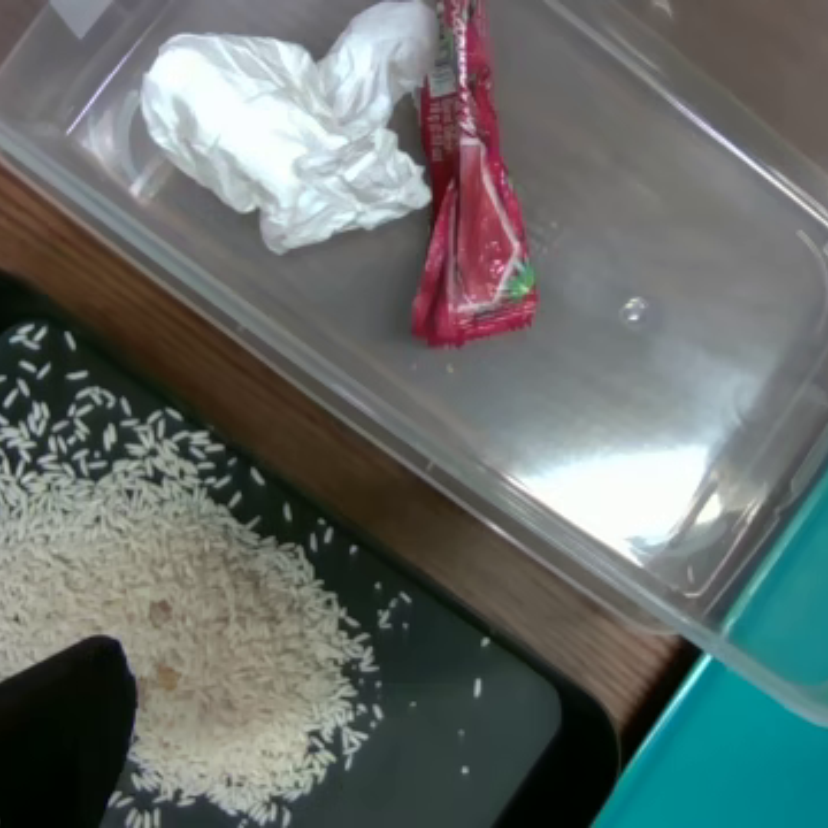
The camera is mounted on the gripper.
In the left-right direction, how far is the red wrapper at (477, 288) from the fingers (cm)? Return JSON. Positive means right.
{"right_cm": -0.5}
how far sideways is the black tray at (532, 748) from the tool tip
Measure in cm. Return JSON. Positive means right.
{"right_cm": 1.5}
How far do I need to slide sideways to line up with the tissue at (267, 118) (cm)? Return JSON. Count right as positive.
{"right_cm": -6.6}
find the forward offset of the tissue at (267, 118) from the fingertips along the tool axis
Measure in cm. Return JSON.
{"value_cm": 16.5}
